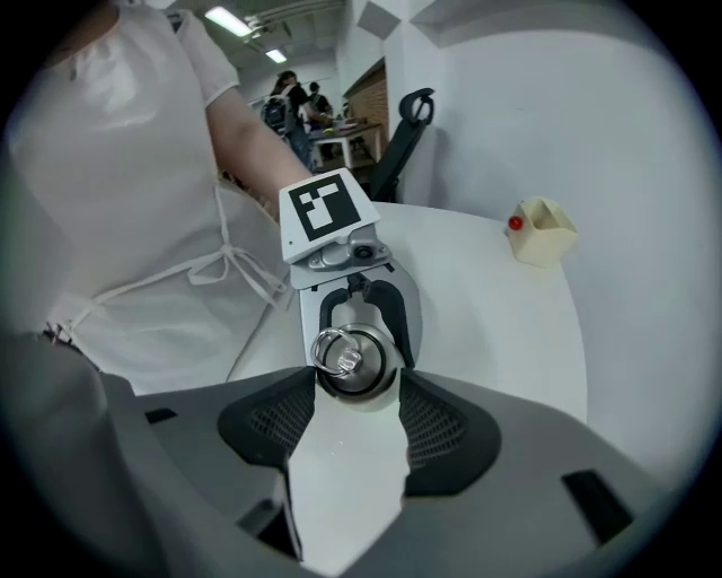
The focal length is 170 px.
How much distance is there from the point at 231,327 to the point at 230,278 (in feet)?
0.271

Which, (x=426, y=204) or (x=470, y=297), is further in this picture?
(x=426, y=204)

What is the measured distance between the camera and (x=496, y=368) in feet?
0.633

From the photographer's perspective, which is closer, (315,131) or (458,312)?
(458,312)

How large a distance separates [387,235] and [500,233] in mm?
285

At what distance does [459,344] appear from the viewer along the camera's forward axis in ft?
0.735

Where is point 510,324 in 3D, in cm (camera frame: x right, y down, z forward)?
(24.3, 6.3, 22.4)

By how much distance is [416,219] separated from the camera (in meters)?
0.404

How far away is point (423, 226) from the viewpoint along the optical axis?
0.386 m

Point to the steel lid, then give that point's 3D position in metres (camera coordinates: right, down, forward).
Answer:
(354, 367), at (-0.004, 0.048, 0.095)

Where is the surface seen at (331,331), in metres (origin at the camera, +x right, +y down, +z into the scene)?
(-0.020, 0.029, 0.107)

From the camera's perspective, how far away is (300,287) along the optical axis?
162 mm

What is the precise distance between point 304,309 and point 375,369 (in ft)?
0.301

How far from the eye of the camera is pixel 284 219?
0.450 ft

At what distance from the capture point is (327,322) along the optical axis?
16.6cm

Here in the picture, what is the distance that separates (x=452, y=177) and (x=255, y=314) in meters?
1.113

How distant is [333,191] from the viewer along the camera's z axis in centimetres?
14.4

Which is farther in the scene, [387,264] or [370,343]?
[387,264]
